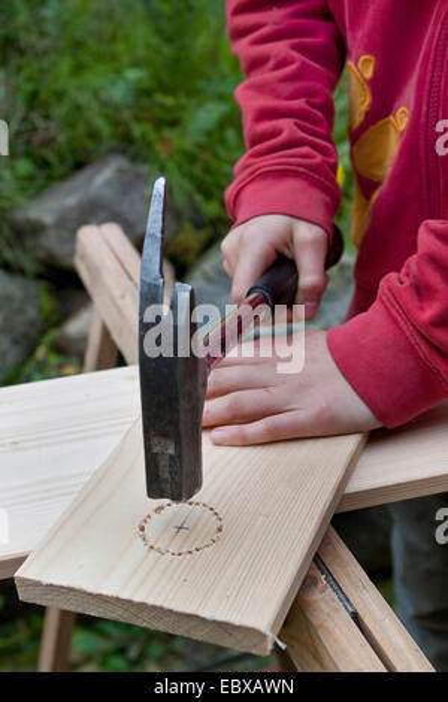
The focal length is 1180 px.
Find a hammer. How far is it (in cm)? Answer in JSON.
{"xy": [184, 363], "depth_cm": 61.3}
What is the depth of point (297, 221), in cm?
83.6
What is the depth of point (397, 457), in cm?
72.5
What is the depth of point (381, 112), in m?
0.86
